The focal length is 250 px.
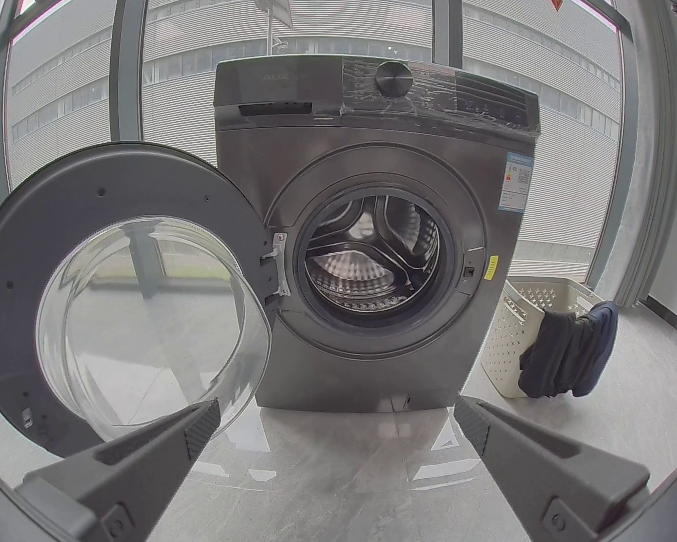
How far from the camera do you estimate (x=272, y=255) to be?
44.3 centimetres

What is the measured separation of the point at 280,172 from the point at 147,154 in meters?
0.22

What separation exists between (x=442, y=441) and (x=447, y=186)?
0.65 m

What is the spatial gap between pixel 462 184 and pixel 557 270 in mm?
1643

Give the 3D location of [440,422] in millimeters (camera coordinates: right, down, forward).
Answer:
(301, 443, 644)

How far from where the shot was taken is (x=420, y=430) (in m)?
0.62

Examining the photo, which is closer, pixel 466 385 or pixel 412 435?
pixel 412 435

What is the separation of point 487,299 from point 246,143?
568 millimetres

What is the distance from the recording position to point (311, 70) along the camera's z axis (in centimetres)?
33.2

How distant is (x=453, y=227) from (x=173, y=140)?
1.28 metres

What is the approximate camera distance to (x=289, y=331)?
538 mm

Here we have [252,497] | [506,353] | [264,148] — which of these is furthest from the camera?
[506,353]

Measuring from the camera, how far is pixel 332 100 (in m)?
0.35

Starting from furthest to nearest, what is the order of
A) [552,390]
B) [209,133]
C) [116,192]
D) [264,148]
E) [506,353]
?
[209,133], [506,353], [552,390], [264,148], [116,192]

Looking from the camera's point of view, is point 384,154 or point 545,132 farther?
point 545,132

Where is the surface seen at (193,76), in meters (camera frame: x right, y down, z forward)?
(-0.661, -0.906, 0.888)

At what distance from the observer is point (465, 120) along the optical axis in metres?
0.36

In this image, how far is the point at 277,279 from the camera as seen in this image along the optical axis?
44.7 centimetres

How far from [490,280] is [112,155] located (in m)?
0.64

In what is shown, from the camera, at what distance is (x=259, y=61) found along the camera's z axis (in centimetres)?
32.4

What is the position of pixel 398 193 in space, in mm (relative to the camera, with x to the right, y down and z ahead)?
(103, -134, 422)

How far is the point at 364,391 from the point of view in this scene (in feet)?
2.04

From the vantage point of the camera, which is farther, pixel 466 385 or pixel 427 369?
pixel 466 385
